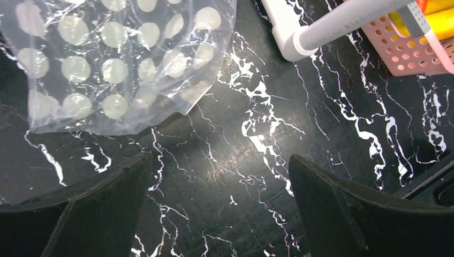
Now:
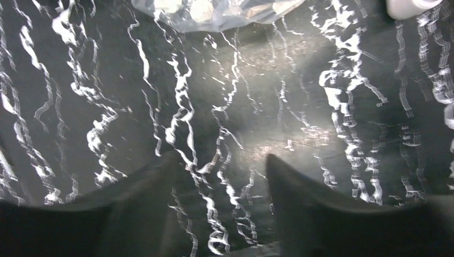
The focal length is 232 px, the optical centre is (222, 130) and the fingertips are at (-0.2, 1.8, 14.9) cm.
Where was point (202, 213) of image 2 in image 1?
out of view
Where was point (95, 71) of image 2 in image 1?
out of view
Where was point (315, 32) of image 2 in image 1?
[225, 89]
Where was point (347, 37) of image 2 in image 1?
[254, 86]
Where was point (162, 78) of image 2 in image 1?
[80, 176]
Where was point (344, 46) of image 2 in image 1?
[254, 94]
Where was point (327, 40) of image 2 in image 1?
[238, 93]
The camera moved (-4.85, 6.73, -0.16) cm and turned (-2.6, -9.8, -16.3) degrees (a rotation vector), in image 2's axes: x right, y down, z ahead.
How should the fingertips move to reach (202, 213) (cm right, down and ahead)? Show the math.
Same point in image 1: out of view, so can't triangulate
Depth by eye ≈ 32.4 cm
Right of the camera = (x - centre x) · depth / focal length = (202 - 222) · 32.4 / 232 = -2.8 cm
Down from the camera = (y - centre y) · depth / focal length = (213 - 130) · 32.4 / 232 = 11.6 cm
Offset = (right, down, depth) - fingertips = (-2.8, 11.6, 32.4) - (-0.2, 1.8, 14.9) = (-2.6, 9.8, 17.5) cm
Between the fingers? no
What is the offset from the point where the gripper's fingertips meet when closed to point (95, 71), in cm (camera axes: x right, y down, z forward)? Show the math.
Same point in image 1: out of view, so can't triangulate
Depth by eye ≈ 30.3 cm
Right of the camera ≈ -16.9 cm
Down from the camera ≈ -7.8 cm
Offset = (right, down, depth) - fingertips = (-16.9, -7.8, 30.3) - (-0.2, 1.8, 14.9) = (-16.7, -9.6, 15.4) cm
Between the fingers? no
